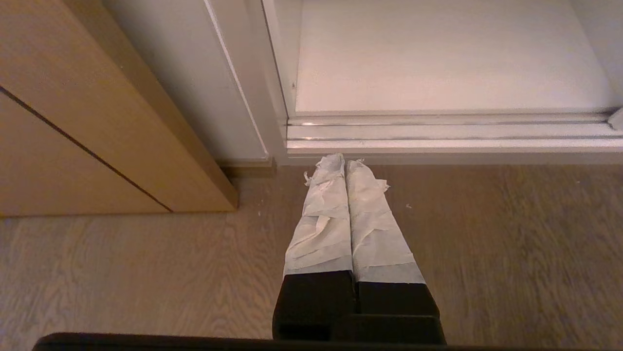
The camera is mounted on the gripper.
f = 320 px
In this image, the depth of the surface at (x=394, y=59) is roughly 33 in.
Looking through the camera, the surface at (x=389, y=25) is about 35 in away.
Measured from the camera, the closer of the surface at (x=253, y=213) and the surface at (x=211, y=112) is the surface at (x=211, y=112).
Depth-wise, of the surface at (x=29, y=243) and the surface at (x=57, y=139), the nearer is the surface at (x=57, y=139).
